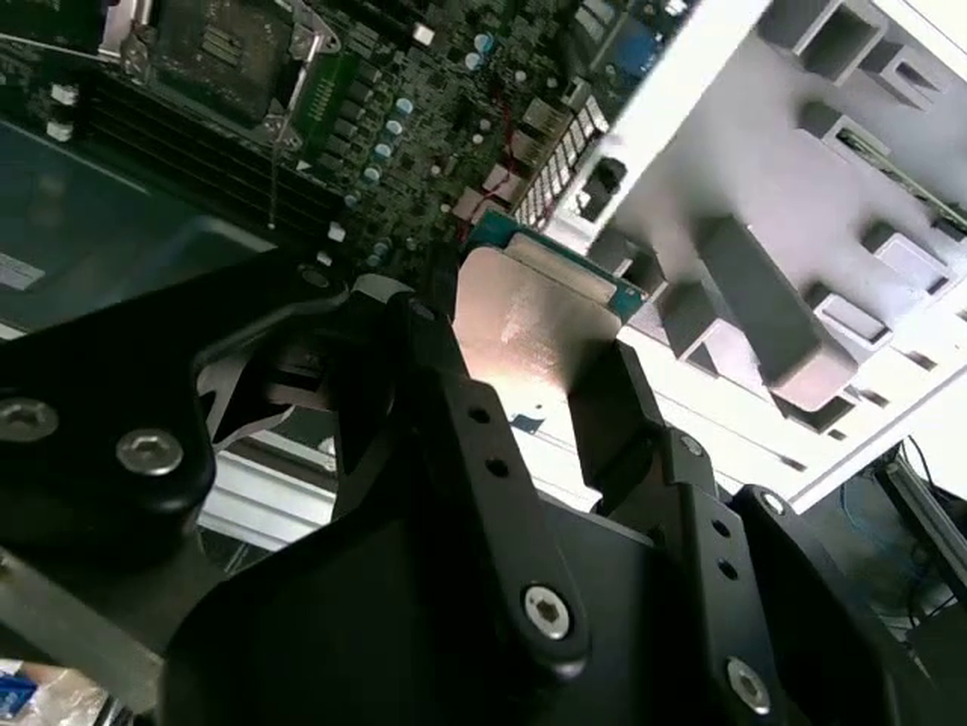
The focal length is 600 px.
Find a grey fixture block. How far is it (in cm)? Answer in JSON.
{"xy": [804, 366], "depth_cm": 24.5}
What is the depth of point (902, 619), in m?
2.01
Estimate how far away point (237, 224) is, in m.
0.35
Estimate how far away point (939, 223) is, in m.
0.35
